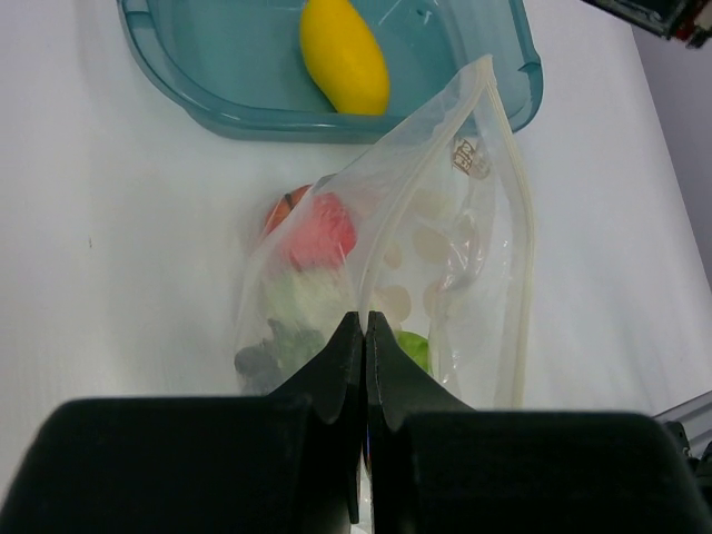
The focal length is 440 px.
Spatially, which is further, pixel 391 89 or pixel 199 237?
pixel 391 89

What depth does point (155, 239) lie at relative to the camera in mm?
329

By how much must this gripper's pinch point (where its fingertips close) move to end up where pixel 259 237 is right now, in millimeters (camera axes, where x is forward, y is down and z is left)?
(212, -44, 86)

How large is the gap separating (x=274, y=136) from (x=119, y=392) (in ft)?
0.757

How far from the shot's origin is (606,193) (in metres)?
0.561

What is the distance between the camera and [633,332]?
53.0 cm

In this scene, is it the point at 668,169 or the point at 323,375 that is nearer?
the point at 323,375

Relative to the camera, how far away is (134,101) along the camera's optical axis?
0.343 metres

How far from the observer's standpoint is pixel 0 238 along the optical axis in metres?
0.289

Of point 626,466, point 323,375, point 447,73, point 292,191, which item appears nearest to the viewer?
point 626,466

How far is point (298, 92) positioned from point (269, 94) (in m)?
0.028

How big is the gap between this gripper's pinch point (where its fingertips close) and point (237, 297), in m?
0.220

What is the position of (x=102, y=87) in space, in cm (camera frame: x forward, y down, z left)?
(33.5, -14.1, 20.2)

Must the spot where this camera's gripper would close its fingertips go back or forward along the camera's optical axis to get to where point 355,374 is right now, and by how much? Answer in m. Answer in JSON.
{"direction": "back", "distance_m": 0.056}

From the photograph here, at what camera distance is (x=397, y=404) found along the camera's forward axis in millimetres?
75

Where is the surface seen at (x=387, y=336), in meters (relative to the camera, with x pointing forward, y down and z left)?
(0.118, 0.019, -0.007)

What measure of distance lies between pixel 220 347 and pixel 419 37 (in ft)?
1.287

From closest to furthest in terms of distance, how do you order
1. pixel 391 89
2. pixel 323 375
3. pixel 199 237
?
pixel 323 375 < pixel 199 237 < pixel 391 89

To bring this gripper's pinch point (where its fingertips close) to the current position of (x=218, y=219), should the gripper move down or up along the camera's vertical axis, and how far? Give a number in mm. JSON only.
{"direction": "up", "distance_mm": 58}

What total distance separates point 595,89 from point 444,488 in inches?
27.63

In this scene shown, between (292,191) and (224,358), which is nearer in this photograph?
(224,358)

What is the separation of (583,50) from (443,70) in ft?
0.855

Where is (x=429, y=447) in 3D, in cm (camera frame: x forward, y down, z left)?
(3.2, 1.3, -0.5)

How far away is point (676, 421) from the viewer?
1.742 feet

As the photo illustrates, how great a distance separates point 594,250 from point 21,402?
57.4 cm

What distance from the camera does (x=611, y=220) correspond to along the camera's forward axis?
0.554 m

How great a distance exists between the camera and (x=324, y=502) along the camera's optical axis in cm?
5.5
